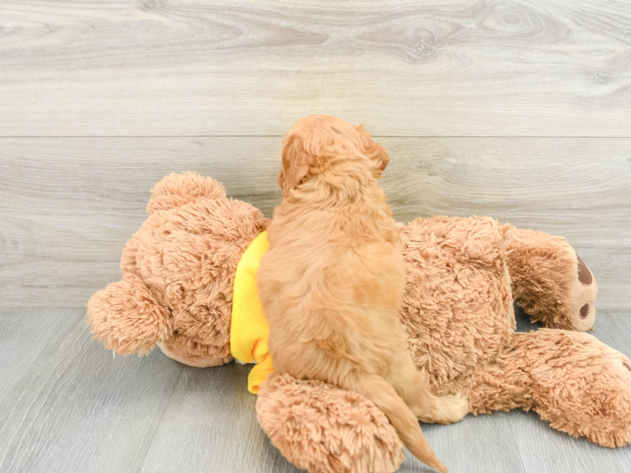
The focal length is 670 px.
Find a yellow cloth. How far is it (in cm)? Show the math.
Pixel: (250, 316)
Edges: (252, 241), (253, 393)
Size in the image = sqrt((253 - 252)^2 + (393 - 241)^2) = 152 px
Real size: about 16.5 cm
Distance = focal length * real size / size in the image = 670 * 16.5 / 152 = 72.7 cm
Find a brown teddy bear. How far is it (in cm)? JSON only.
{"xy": [430, 317], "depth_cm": 72.8}
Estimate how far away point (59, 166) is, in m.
0.837
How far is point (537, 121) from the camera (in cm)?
80.2
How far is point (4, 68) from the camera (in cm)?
78.9
